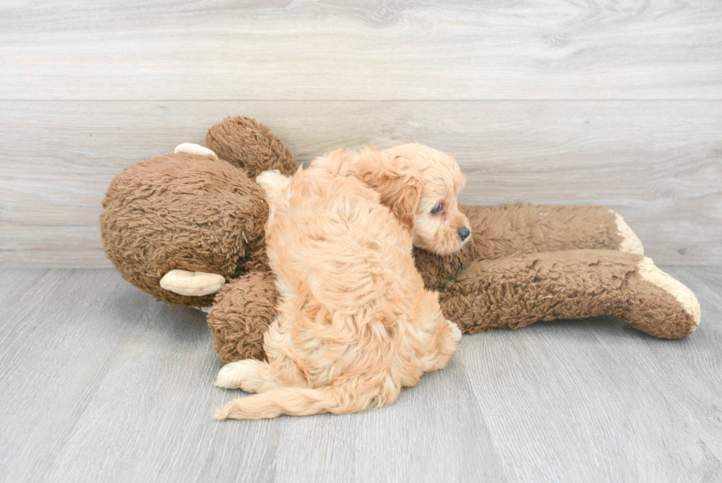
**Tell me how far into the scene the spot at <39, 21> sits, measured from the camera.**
87.0 cm from the camera.

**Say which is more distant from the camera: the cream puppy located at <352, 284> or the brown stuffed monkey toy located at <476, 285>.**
My answer is the brown stuffed monkey toy.

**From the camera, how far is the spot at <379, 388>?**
It's about 69.2 cm away.

